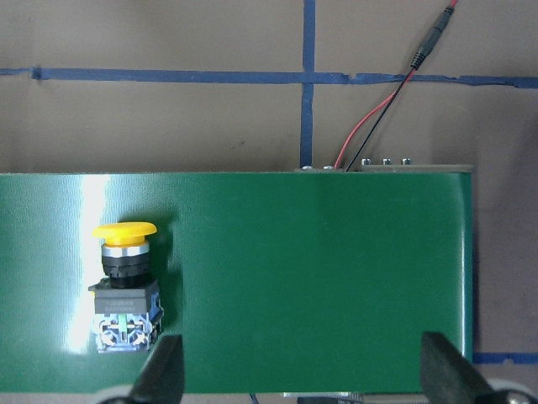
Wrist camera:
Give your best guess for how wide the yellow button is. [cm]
1.6 centimetres

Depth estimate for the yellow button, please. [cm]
25.1 centimetres

